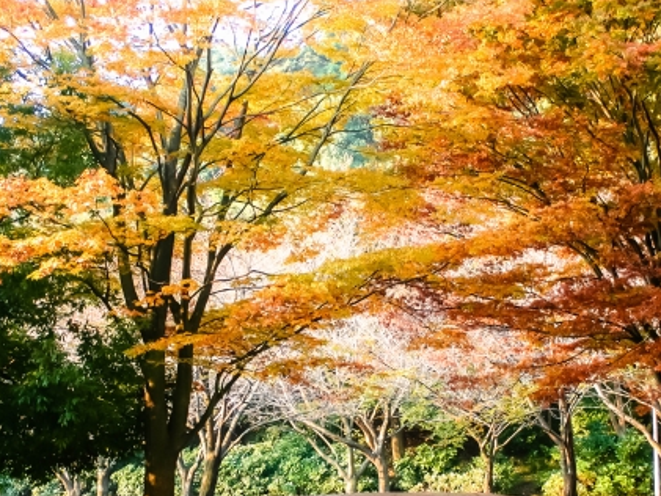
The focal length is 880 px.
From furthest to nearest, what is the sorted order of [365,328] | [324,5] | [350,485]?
1. [350,485]
2. [365,328]
3. [324,5]

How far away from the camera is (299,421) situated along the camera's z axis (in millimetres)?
23381

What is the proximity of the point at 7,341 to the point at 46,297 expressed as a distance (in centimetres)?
96

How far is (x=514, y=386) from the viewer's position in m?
19.2

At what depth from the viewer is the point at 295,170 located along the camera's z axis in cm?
1263

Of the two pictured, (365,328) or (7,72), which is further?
(365,328)

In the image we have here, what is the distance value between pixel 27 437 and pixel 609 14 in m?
9.29

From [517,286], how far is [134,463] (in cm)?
1706

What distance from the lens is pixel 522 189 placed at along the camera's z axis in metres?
13.6

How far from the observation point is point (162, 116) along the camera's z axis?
13.2 meters

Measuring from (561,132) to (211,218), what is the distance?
568 cm

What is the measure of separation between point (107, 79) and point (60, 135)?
1.51m

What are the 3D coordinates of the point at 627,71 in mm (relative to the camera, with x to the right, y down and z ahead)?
(3953, -2355, 11516)

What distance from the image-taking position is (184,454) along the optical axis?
25.9m

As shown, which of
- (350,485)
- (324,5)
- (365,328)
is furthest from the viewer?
(350,485)

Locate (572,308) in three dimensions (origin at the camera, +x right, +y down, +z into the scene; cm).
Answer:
(361, 90, 1288)

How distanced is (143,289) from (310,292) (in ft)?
13.1

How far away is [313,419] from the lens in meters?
22.1

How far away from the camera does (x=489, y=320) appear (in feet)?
44.5

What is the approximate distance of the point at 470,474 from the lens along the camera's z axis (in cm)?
2415

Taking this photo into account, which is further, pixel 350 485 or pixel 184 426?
pixel 350 485

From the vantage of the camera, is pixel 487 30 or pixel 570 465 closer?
pixel 487 30

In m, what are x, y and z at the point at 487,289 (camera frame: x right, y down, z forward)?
(2.30, 0.61, 12.71)
